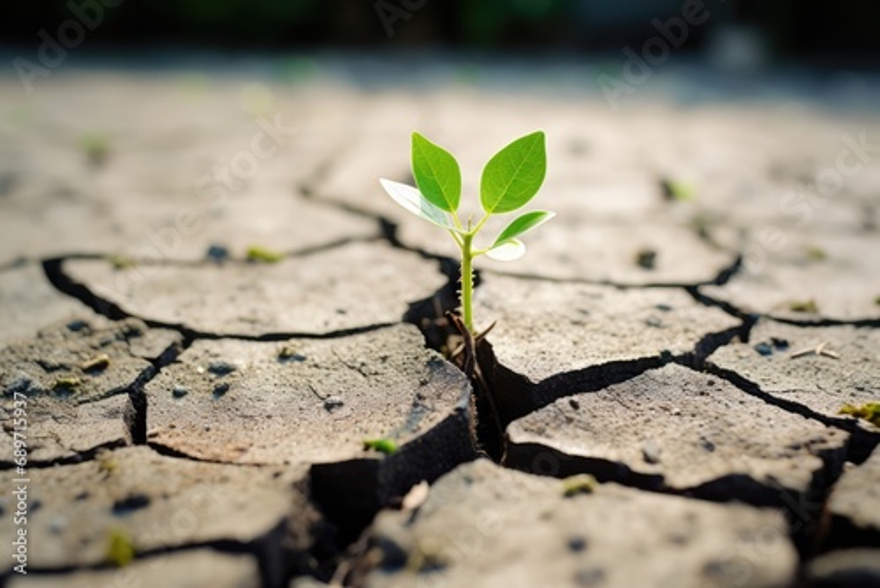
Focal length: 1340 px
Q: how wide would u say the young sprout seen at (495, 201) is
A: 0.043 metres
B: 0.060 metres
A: B
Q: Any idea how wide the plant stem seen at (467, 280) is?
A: 0.004 metres
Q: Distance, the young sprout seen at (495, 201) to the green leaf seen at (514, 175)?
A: 0.011 metres
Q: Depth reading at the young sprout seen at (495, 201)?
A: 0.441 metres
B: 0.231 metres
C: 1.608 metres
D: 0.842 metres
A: A
